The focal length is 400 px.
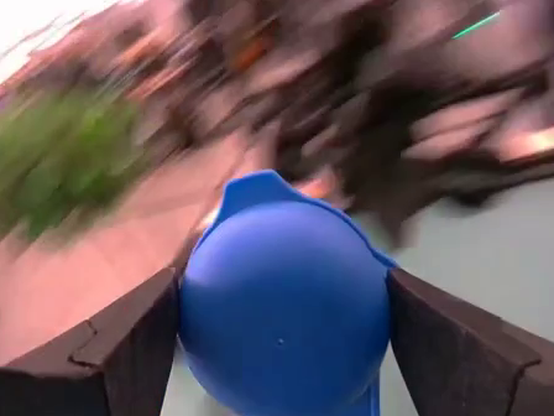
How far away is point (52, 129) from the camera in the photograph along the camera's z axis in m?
0.405

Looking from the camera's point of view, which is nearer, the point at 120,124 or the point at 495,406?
the point at 495,406

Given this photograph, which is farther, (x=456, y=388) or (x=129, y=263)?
(x=129, y=263)

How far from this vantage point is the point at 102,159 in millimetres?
428

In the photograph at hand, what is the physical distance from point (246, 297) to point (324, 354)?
2.2 cm

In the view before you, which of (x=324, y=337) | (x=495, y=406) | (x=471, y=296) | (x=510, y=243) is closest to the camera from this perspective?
(x=495, y=406)

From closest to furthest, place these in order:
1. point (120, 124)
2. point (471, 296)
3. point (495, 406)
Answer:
point (495, 406) → point (120, 124) → point (471, 296)

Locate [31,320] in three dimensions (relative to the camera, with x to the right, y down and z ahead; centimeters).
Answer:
(-187.9, 85.7, 289.2)

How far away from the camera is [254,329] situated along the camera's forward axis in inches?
3.58

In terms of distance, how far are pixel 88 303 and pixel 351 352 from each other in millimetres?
3092

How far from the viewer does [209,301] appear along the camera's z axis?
93 mm

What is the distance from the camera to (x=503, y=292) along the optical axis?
1.687 feet

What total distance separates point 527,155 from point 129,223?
11.832ft

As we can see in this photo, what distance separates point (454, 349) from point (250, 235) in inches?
1.95

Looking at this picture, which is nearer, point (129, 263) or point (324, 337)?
point (324, 337)

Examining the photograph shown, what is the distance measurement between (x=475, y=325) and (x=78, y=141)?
1.399ft

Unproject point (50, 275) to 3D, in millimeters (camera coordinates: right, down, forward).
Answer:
(-2073, 616, 3480)

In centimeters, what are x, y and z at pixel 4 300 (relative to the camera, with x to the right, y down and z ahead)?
(-246.1, 83.2, 339.1)

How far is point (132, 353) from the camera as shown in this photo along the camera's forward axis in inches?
2.72

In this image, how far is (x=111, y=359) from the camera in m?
0.061

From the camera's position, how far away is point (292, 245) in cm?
9.5

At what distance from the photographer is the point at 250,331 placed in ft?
0.299

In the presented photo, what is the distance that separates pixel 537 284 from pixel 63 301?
3221mm
